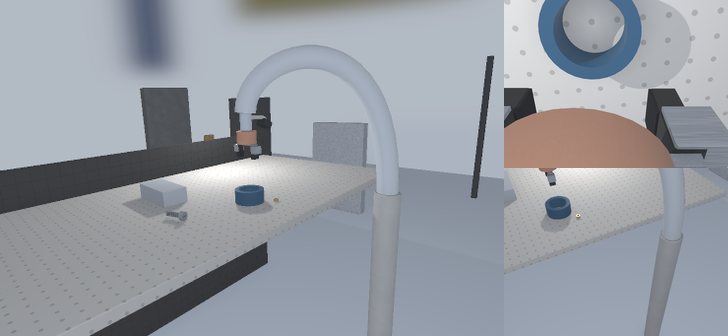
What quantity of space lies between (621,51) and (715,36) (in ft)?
0.433

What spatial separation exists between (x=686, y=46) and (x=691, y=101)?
8.8cm

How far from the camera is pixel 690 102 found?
0.320 meters

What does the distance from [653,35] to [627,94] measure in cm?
9.3

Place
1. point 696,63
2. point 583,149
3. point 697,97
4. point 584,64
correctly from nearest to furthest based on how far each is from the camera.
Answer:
1. point 583,149
2. point 584,64
3. point 696,63
4. point 697,97

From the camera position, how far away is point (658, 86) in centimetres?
30.5

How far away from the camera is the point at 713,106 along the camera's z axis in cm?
32.4

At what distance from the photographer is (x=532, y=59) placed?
11.04 inches

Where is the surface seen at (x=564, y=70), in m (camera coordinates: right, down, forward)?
(-0.057, -0.015, 0.236)

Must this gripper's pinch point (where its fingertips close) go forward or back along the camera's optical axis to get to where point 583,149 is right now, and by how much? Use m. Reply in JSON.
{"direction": "back", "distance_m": 0.074}

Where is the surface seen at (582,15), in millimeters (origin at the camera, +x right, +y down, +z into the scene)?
(-41, -83, 255)

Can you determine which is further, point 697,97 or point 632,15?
point 697,97

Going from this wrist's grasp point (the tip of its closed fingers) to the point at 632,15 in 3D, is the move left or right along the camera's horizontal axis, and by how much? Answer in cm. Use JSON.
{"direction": "right", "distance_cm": 3.1}

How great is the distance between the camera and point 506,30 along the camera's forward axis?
0.856 feet

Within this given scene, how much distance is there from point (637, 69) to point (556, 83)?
11.6 cm

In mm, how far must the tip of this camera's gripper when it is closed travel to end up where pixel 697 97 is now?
238

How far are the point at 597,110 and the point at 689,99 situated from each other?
0.926ft

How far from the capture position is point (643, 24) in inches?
10.31

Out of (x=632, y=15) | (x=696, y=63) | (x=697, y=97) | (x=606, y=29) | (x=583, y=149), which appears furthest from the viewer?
(x=697, y=97)

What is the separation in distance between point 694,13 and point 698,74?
0.085 meters

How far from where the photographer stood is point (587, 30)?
0.263 m

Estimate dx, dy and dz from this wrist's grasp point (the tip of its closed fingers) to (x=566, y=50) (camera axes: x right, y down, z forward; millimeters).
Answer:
(-43, -50, 121)

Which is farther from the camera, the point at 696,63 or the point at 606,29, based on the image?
the point at 696,63

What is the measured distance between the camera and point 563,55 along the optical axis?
0.748ft

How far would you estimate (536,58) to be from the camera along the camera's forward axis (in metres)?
0.279

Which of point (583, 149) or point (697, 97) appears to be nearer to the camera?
point (583, 149)

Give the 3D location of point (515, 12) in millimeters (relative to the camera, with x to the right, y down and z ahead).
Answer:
(-120, -85, 251)
